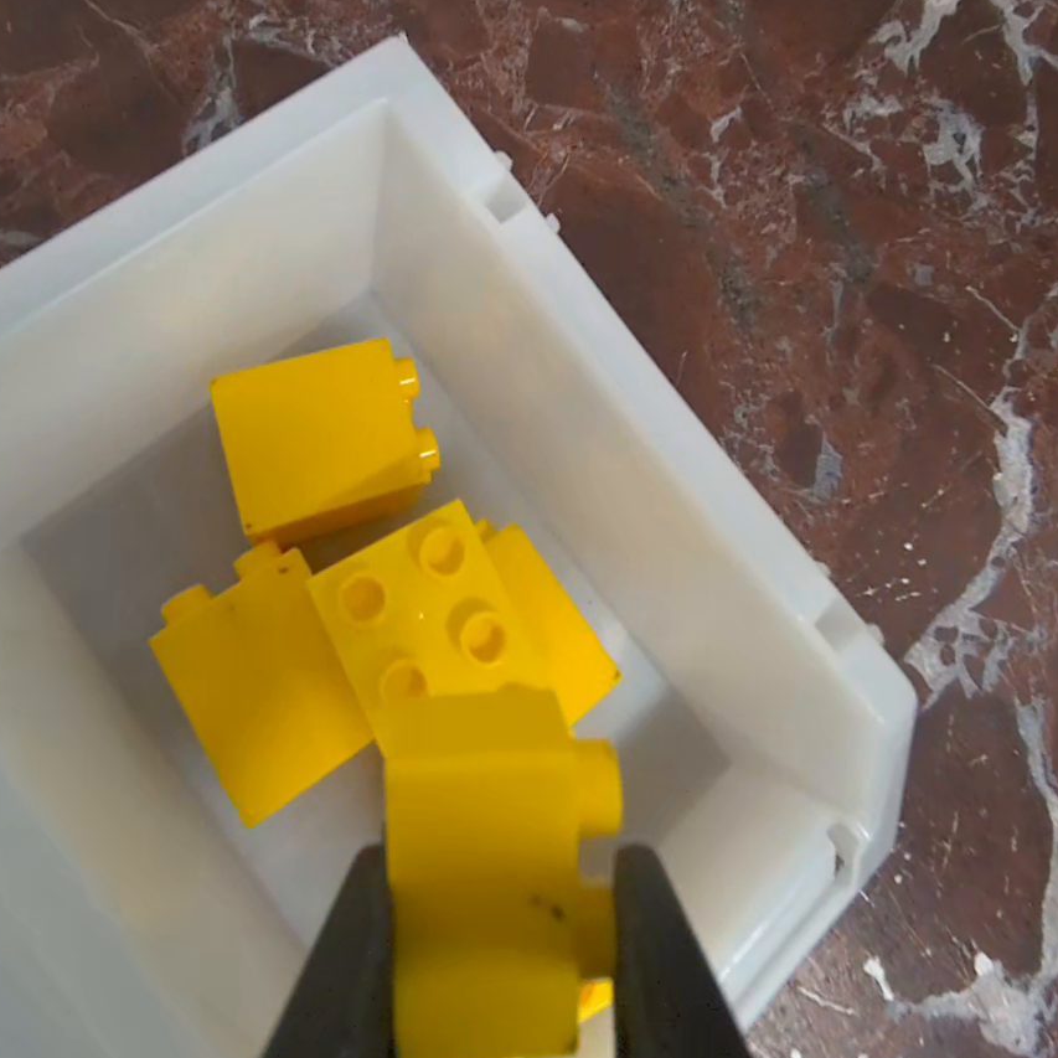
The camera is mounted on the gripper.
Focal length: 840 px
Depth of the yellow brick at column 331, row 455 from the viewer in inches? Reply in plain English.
The range from the camera to the yellow brick at column 331, row 455 is 6.9 in.
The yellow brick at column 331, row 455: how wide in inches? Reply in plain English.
Side to side, the width of the yellow brick at column 331, row 455 is about 1.5 in.
